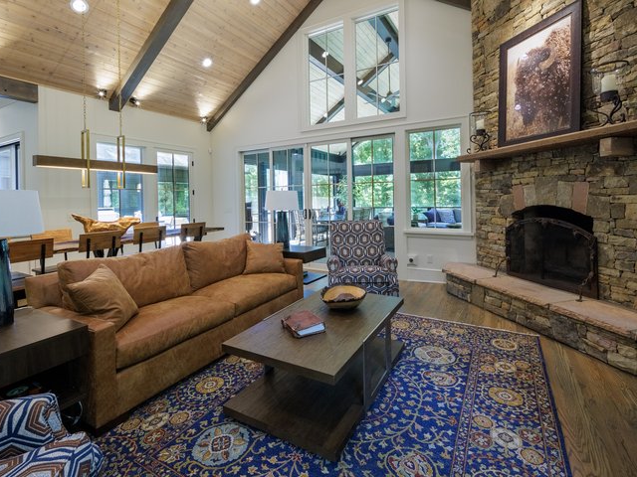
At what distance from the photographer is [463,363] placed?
2.47 metres

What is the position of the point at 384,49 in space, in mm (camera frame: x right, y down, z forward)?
(1022, -2911, 5165)

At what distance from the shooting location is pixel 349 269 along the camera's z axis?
12.3 ft

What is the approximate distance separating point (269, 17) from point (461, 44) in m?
3.02

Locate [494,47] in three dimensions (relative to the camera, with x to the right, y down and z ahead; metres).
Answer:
(2.05, -2.23, 3.89)

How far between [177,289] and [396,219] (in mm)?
3375

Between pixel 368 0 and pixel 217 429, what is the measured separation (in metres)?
5.88

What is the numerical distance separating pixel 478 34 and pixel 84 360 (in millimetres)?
5050

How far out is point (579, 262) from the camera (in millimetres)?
3256

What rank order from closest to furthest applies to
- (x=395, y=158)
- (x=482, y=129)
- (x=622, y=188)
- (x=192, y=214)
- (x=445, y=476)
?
(x=445, y=476) → (x=622, y=188) → (x=482, y=129) → (x=395, y=158) → (x=192, y=214)

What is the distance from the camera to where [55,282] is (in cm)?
227

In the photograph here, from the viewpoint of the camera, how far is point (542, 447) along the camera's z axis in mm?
1622

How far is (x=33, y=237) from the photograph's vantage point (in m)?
4.27

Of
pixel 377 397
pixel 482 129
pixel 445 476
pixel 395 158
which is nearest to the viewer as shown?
pixel 445 476

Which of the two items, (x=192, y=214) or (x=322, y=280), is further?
(x=192, y=214)

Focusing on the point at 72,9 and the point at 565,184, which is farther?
the point at 72,9

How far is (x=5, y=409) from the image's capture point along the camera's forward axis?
1.11m

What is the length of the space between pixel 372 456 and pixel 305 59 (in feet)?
19.7

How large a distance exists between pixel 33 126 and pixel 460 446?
6255 millimetres

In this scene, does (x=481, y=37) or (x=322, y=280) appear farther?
(x=322, y=280)

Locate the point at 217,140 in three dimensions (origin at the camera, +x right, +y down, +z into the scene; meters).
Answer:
(-2.10, -2.05, 7.13)

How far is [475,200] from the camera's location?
14.7 ft

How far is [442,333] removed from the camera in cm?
301
